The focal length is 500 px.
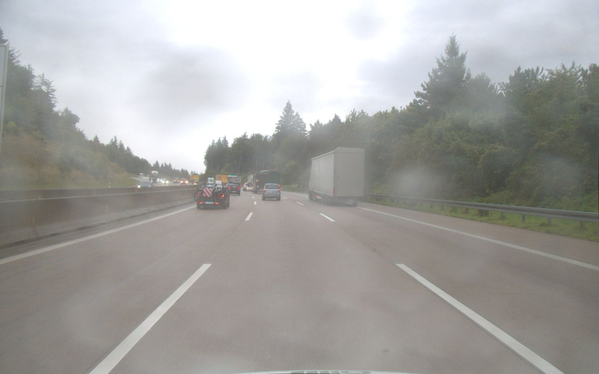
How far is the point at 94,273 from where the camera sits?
8814 mm

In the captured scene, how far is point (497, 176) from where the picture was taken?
1357 inches

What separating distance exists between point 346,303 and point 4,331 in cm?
397

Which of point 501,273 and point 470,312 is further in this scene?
point 501,273

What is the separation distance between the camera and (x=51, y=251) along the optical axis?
1181 centimetres

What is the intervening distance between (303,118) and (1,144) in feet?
80.5

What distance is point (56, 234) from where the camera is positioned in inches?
558

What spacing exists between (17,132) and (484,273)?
11728mm

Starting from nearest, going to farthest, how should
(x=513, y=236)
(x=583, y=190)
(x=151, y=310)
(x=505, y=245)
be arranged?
(x=151, y=310)
(x=505, y=245)
(x=513, y=236)
(x=583, y=190)

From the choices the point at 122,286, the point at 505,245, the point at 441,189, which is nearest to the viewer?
the point at 122,286

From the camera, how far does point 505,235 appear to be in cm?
1602

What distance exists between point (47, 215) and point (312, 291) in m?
9.94

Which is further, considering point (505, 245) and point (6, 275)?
point (505, 245)

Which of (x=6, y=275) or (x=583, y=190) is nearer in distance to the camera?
(x=6, y=275)

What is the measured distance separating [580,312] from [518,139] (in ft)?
89.1

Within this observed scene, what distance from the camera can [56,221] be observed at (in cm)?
1424

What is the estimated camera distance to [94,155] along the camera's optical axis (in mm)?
14632

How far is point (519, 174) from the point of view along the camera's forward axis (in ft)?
97.4

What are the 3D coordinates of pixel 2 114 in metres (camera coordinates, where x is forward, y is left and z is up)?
(13.55, 8.12, 1.78)

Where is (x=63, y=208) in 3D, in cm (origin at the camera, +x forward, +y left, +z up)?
(1496, 715, -71)

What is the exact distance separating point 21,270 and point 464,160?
108 feet

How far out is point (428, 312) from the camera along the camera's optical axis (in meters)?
6.22

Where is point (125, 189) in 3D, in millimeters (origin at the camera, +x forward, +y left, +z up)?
(31216, 11111, -302)
